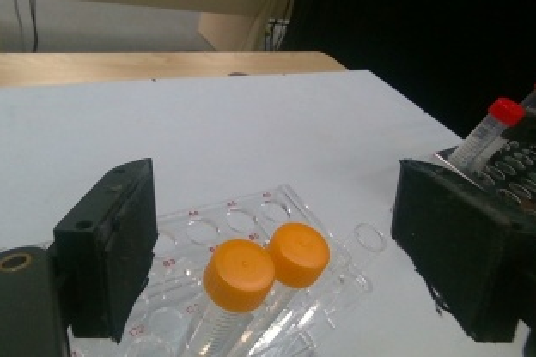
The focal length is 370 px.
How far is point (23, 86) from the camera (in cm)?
34.6
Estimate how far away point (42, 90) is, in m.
0.352
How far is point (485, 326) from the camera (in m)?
0.071
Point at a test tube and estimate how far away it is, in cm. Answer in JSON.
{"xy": [237, 280], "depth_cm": 11.0}
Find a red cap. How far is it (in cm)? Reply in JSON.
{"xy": [505, 110], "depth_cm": 27.5}
